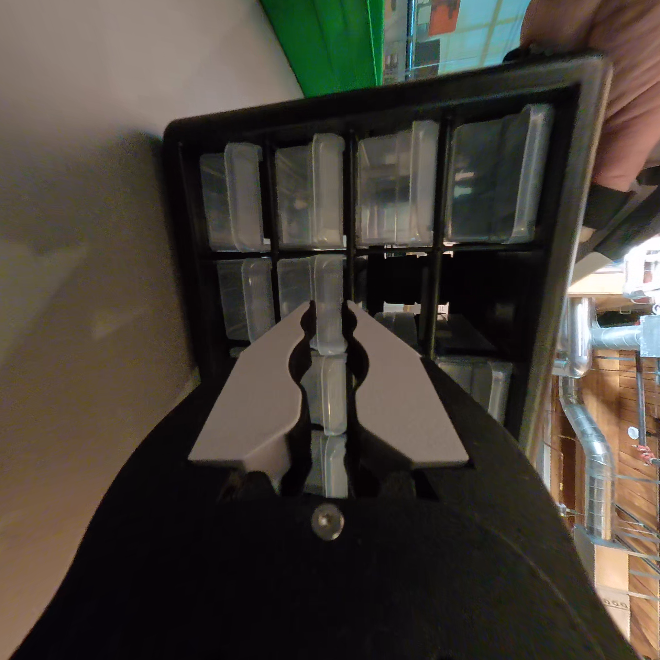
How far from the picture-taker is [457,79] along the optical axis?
0.12 metres

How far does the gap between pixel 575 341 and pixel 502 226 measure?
11.299 ft

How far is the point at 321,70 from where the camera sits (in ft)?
1.09

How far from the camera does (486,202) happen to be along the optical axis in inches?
5.33

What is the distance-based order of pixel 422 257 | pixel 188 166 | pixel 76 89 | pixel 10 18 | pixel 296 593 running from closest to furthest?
pixel 296 593 → pixel 10 18 → pixel 76 89 → pixel 188 166 → pixel 422 257

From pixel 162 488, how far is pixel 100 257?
124mm

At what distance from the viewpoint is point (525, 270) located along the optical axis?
140 millimetres

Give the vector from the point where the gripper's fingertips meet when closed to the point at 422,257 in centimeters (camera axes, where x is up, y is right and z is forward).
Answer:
(3.3, 6.2, 3.3)

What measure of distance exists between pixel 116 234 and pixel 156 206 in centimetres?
3.4

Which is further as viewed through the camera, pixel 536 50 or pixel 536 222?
pixel 536 50

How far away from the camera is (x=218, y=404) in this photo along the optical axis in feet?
0.25

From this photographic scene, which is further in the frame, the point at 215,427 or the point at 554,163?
the point at 554,163

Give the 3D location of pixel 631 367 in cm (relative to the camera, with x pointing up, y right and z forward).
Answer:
(-42.6, 343.8, 315.9)

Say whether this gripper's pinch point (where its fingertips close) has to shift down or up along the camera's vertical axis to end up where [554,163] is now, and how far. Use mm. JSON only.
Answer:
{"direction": "up", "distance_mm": 57}

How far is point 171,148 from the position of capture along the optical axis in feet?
0.50

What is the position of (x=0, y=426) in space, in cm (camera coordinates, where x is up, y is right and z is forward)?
(-3.5, -11.8, 9.9)

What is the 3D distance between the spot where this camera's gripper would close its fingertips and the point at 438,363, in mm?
73

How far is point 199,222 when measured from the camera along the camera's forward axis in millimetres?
166

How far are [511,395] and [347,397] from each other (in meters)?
0.09

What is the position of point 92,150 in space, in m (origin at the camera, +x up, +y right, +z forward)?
(0.082, -0.108, 0.126)

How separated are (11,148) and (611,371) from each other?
487.8 centimetres

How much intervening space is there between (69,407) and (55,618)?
0.350ft

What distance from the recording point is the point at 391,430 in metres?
0.07

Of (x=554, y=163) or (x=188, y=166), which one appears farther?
(x=188, y=166)

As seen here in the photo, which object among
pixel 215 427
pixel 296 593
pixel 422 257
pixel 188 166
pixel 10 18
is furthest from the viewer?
pixel 422 257

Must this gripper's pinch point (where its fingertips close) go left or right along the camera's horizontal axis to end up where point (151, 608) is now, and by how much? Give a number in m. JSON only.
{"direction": "left", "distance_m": 0.026}

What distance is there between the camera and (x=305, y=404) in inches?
3.08
